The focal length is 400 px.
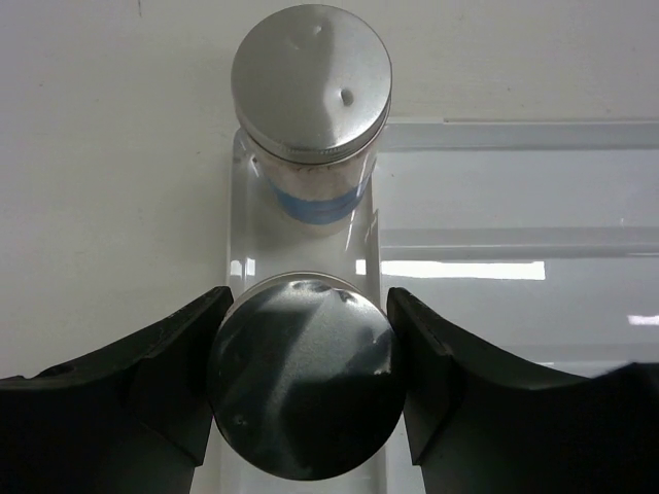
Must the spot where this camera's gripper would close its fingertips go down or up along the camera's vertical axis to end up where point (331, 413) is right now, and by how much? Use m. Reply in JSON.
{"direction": "down", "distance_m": 0.028}

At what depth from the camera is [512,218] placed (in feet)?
0.937

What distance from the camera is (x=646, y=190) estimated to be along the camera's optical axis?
28.8 cm

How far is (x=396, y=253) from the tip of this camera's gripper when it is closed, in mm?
144

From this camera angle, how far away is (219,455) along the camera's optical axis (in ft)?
0.870

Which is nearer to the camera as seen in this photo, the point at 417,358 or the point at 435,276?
the point at 417,358

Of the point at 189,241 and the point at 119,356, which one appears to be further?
the point at 189,241

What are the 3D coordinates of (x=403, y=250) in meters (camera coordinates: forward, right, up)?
(0.281, 0.057, 0.002)

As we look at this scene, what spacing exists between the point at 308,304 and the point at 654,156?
31.7 cm

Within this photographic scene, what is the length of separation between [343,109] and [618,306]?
0.255 metres

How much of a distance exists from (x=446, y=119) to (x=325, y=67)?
185mm

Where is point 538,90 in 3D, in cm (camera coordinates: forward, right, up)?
(30.3, 16.5, 12.4)

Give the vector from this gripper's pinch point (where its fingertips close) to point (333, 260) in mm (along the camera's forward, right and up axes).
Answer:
(133, 13, 11)

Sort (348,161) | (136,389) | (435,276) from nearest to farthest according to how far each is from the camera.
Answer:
(136,389) → (348,161) → (435,276)

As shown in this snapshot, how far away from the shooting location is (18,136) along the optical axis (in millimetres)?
303

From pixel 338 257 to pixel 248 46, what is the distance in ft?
0.538

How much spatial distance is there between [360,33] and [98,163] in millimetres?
239

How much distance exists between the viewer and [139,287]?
0.283 m

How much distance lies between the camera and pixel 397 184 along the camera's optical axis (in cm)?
28.9

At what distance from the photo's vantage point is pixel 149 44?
1.028 feet

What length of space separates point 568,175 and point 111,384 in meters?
0.320

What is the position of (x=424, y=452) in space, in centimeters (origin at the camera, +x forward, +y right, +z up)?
(10.2, 2.6, -5.1)

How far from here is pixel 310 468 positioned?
0.110 m

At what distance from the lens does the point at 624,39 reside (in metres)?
0.309

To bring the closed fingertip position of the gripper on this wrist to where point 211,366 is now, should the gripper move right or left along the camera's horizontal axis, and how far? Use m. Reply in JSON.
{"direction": "left", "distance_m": 0.026}

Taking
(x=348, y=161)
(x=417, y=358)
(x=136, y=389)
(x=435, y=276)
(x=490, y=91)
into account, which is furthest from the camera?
(x=490, y=91)

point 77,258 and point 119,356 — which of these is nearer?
point 119,356
